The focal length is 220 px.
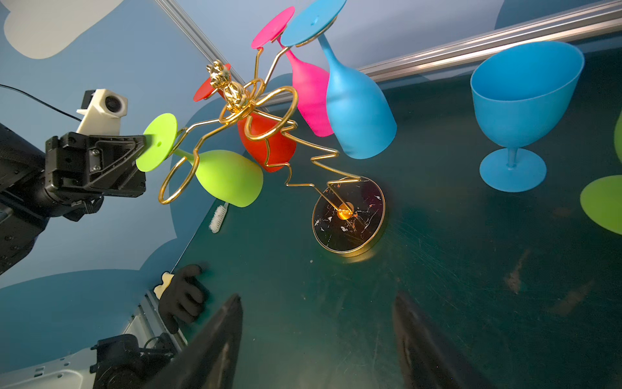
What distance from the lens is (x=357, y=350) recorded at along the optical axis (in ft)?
1.09

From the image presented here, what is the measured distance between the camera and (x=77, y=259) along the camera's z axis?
2.006 feet

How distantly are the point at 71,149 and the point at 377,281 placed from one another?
1.490 feet

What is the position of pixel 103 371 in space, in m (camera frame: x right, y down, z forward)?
(-0.356, 0.282, 0.402)

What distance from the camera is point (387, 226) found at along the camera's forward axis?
39.4 cm

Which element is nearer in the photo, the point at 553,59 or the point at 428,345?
the point at 428,345

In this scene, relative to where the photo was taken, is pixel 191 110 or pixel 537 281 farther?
pixel 191 110

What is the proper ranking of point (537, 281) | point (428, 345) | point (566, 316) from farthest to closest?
1. point (537, 281)
2. point (566, 316)
3. point (428, 345)

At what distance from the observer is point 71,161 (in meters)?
0.27

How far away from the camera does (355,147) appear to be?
29.2 cm

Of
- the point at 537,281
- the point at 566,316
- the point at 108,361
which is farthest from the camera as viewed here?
the point at 108,361

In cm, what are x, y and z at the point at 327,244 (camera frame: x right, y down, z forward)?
(3.1, 8.7, 42.2)

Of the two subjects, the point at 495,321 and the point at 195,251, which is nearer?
the point at 495,321

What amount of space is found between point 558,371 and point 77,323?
0.99 metres

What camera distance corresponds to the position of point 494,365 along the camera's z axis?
0.25 meters

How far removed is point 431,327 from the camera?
0.07 m

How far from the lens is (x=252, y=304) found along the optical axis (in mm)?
478

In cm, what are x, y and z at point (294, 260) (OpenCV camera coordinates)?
(-3.5, 12.7, 47.2)

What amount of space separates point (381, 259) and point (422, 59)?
376mm

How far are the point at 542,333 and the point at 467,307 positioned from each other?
0.214 feet

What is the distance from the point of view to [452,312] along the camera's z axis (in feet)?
0.96

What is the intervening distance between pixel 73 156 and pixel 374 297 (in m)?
0.45

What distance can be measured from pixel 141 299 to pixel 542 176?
1031 mm
